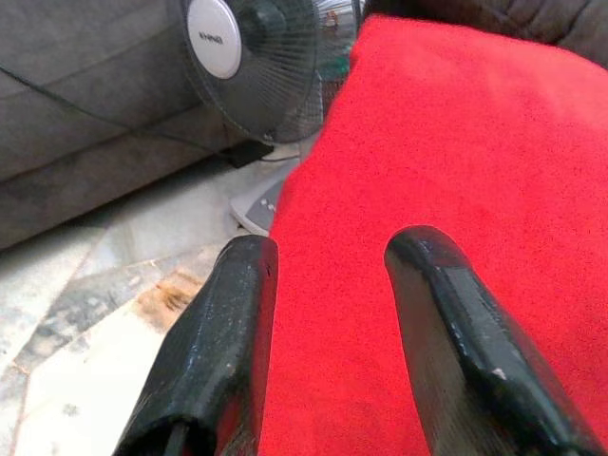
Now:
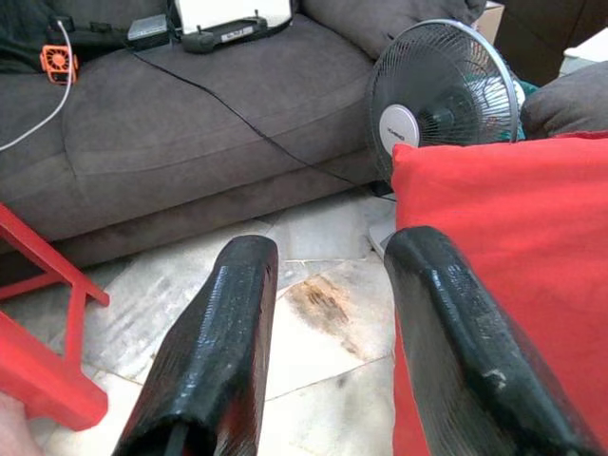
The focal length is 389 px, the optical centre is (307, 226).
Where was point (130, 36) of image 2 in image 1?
out of view
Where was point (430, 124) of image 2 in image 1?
[256, 26]
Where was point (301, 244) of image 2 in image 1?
[148, 241]
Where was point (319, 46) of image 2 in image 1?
out of view
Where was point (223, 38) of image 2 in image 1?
out of view
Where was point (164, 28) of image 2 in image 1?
out of view
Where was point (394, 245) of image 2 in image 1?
on the gripper
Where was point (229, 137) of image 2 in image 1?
out of view
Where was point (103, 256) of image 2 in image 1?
out of view
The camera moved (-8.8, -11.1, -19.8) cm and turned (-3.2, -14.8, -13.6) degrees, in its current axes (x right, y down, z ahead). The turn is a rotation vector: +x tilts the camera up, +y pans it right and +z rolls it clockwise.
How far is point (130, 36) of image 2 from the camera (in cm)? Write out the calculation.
In image 1: out of view, so can't triangulate
Depth by eye ≈ 84.3 cm
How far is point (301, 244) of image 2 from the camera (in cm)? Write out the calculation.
In image 1: (148, 241)
Lens distortion: small
With the camera's turn undone = (148, 241) rotated by (3.2, 14.8, 13.6) degrees = (259, 195)
Parallax in y = 195 - 244 = -49 px
Pixels from centre = 195 - 226 = -31 px
Depth = (focal length · move down - pixels from centre · move ahead) / parallax = (389 · (-11.1) - (-31) · (-19.8)) / (-49) = (-4317.9 - 613.8) / (-49) = -4931.7 / (-49) = 100.6 cm
